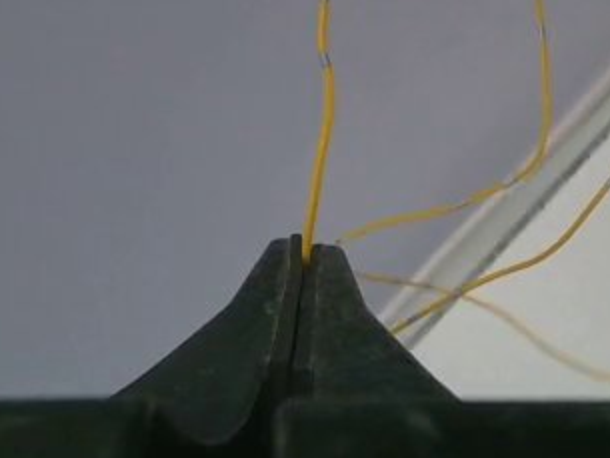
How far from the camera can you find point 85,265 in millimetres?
470

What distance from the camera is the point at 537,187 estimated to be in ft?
1.87

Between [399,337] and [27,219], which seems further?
[399,337]

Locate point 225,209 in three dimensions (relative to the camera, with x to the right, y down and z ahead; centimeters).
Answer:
(-4.9, -1.3, 49.1)

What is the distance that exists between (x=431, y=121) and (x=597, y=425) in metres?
0.50

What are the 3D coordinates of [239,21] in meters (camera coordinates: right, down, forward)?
(-0.035, -0.111, 0.414)

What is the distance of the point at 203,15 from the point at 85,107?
0.254 ft

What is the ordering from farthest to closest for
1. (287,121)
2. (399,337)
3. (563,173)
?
1. (399,337)
2. (563,173)
3. (287,121)

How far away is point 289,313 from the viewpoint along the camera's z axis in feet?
0.35

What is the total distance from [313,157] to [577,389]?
22.2 centimetres

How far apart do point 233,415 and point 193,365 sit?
0.02 m

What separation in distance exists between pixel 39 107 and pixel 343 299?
0.33 meters

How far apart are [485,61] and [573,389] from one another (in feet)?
0.72

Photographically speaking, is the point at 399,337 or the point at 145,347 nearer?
the point at 145,347

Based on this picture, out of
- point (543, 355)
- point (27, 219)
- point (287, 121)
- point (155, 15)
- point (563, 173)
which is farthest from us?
point (563, 173)

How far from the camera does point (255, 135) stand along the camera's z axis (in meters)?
0.47

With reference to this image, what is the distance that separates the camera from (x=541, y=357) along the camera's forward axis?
1.701ft

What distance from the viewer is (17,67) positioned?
0.38m

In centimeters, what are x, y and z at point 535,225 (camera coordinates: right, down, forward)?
(16.5, -0.3, 55.6)

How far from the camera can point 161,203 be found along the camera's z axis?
466 mm

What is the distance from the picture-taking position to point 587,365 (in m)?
0.50

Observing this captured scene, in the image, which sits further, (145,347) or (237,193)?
(145,347)

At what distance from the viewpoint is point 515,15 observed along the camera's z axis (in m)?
0.49
